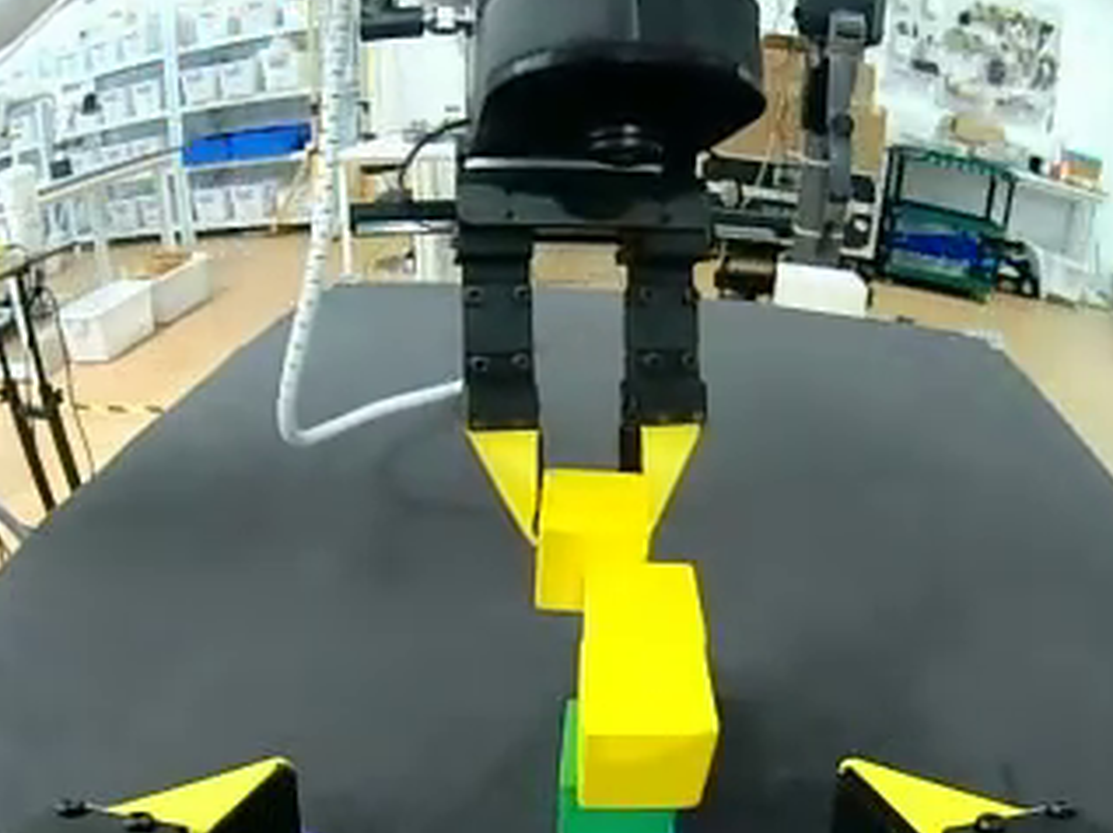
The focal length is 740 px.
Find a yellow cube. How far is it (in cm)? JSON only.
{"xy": [589, 505], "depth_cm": 21.8}
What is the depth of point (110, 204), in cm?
401.3
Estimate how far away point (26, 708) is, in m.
0.241
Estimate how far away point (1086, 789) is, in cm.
22.9
